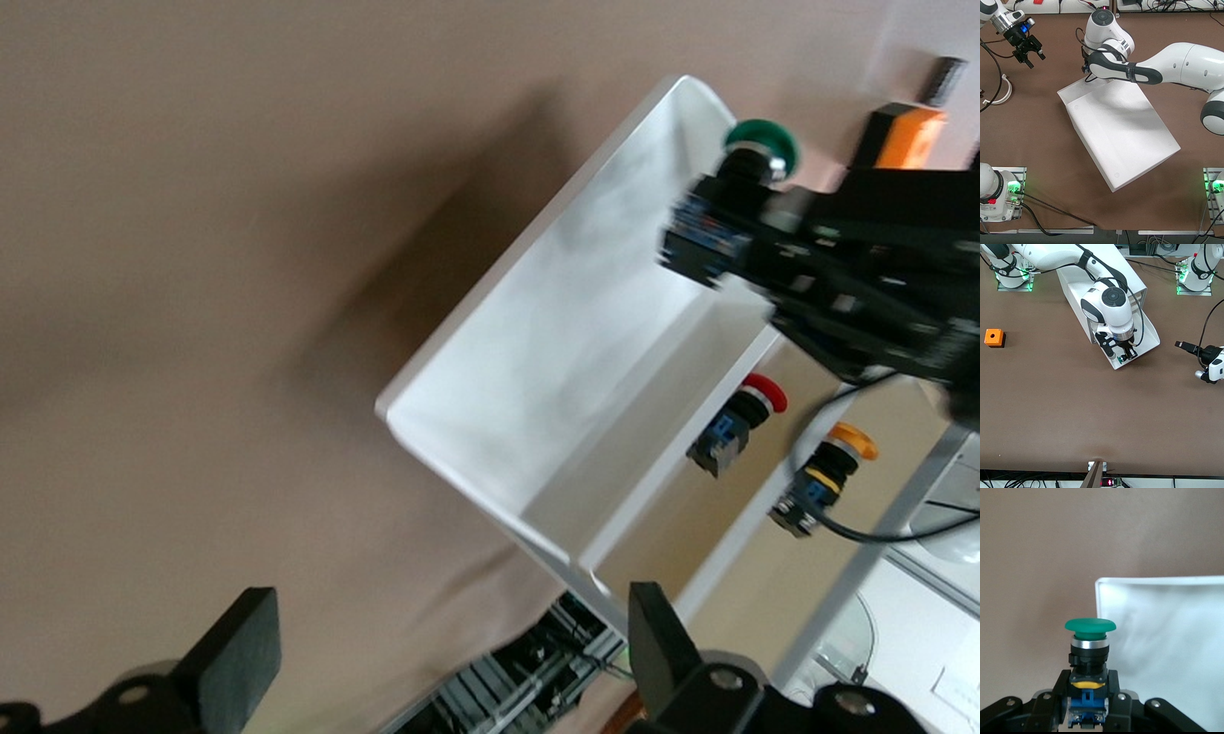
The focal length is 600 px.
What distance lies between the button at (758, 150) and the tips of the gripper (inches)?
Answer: 10.8 inches
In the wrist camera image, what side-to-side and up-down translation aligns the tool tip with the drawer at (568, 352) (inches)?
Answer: right: 2.4 inches and up: 2.2 inches
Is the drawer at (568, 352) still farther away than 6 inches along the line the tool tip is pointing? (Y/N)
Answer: Y
